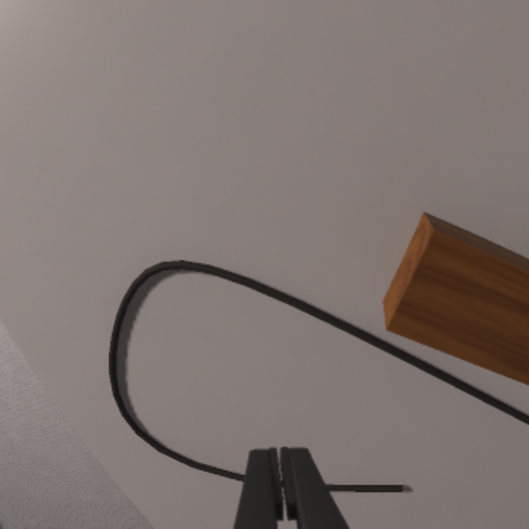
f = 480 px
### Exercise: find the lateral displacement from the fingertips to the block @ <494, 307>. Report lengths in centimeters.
About 9.3 cm right.

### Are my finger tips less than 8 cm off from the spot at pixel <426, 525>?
No.

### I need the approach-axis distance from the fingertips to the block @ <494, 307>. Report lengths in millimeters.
46 mm.

